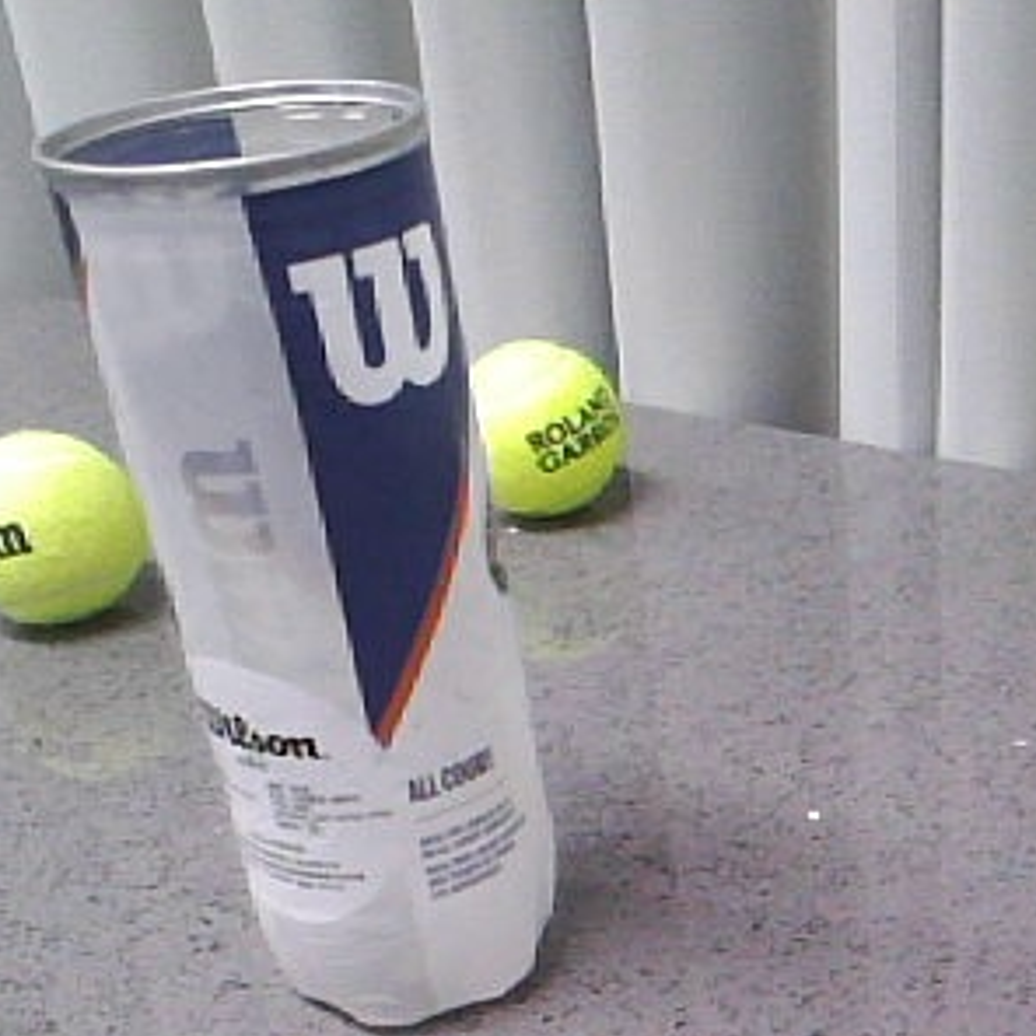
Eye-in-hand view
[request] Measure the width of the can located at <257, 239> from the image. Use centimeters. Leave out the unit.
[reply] 6.9
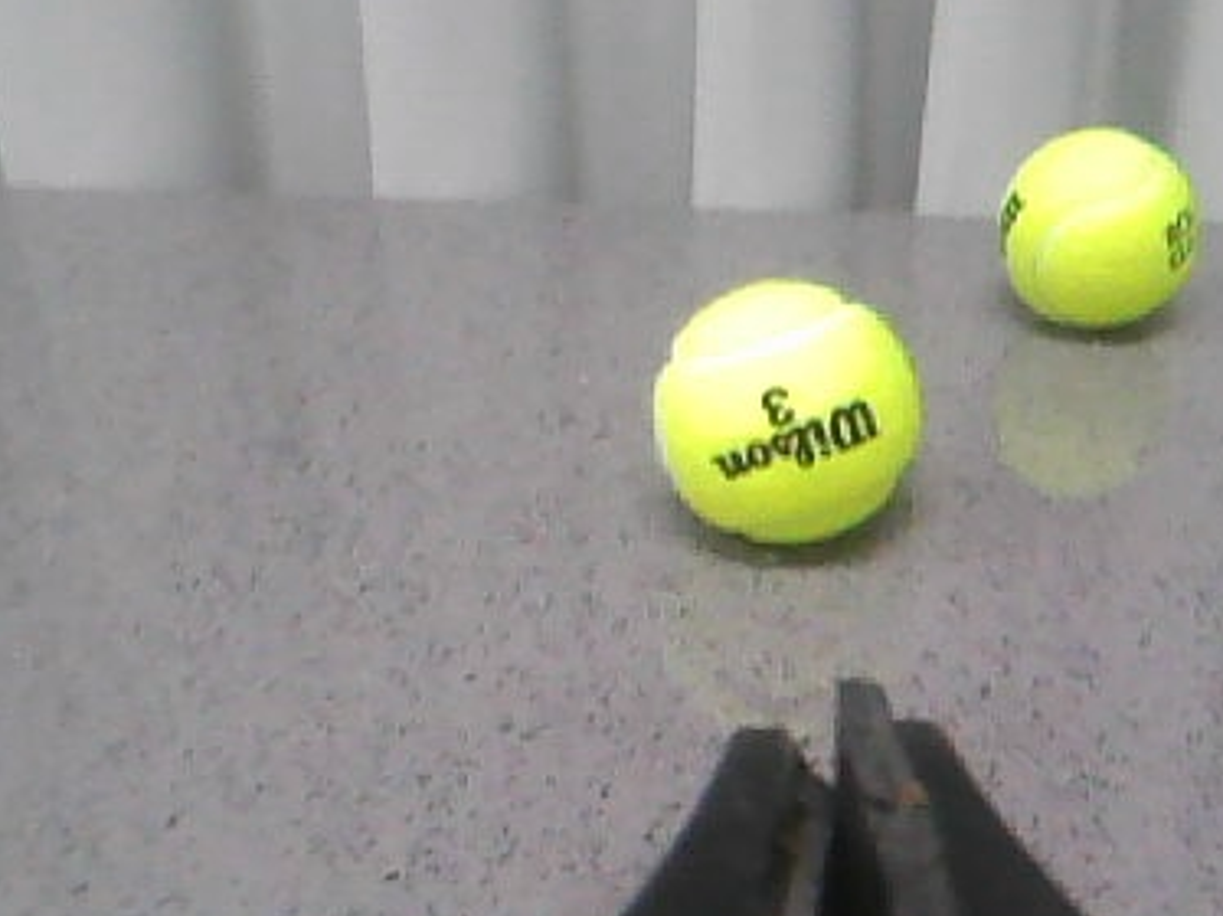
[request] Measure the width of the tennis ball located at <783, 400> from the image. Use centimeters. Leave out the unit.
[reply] 6.9
